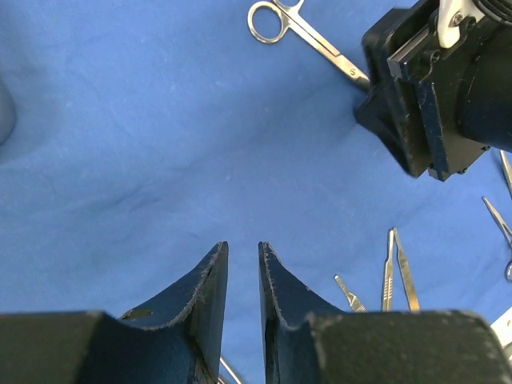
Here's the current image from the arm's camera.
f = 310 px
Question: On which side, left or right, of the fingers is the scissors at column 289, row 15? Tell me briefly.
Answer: Confirmed: right.

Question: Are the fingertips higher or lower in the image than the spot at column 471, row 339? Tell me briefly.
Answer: The fingertips are higher in the image.

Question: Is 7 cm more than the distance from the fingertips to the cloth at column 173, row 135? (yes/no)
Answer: no

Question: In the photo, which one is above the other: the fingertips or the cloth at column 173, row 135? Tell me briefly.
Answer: The cloth at column 173, row 135 appears above the fingertips in the photo.

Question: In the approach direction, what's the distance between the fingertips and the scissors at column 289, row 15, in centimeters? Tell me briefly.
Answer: Roughly 15.9 cm.

